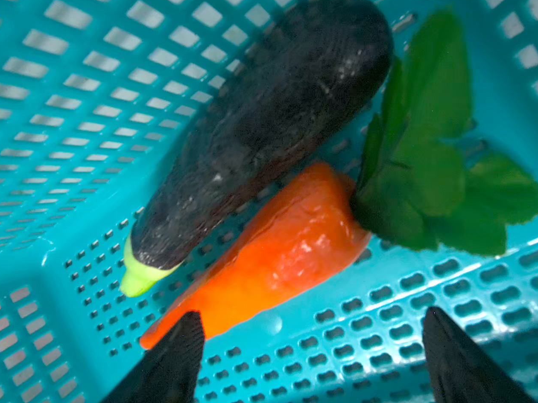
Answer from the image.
**Question:** Which of the orange carrot or the eggplant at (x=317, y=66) has the larger y coordinate if y increases downward in the image?
**Answer:** the orange carrot

**Question:** Pushing the basket at (x=81, y=7) rightward: does that bring it nearer the image centre?
**Answer:** yes

